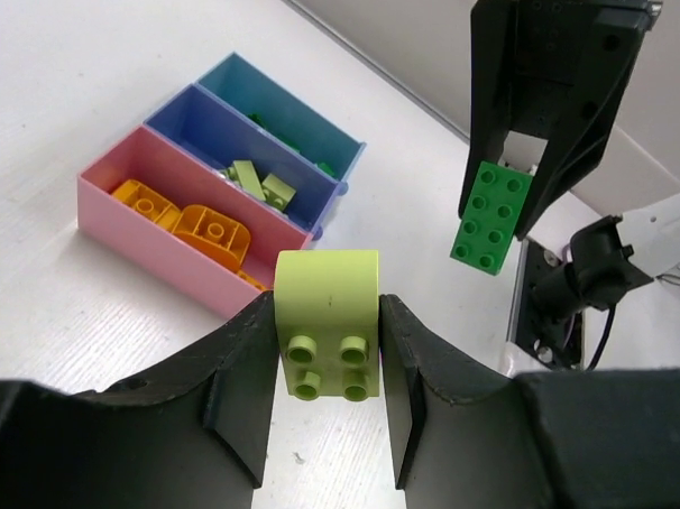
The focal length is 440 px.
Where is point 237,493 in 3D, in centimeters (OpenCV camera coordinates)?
(-2.2, 5.0, 9.2)

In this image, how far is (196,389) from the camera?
0.229 feet

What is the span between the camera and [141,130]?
35.4 centimetres

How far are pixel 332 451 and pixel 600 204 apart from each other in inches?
27.26

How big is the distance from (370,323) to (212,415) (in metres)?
0.066

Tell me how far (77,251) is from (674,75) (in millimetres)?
793

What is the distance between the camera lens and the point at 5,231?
1.106 feet

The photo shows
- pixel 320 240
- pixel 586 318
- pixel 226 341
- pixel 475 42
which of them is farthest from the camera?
pixel 586 318

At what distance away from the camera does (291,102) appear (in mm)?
466

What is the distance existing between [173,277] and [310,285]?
266 mm

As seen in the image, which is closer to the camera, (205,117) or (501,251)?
(501,251)

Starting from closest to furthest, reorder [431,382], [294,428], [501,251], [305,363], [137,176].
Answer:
[431,382] → [305,363] → [501,251] → [294,428] → [137,176]

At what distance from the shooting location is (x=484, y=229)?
0.866 ft

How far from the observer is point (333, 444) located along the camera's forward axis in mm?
375

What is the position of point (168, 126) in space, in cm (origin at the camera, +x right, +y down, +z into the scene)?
(-15.8, -11.9, 40.6)

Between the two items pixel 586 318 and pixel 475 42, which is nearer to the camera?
pixel 475 42

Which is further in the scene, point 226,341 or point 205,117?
point 205,117

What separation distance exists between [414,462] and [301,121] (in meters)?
0.443

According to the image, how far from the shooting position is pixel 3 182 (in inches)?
13.94

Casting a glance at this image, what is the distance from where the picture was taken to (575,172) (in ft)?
0.870

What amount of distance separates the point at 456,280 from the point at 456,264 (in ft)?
0.086

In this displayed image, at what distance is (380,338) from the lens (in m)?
0.136

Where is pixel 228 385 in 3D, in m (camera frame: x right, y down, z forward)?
(-0.022, 0.025, 0.085)
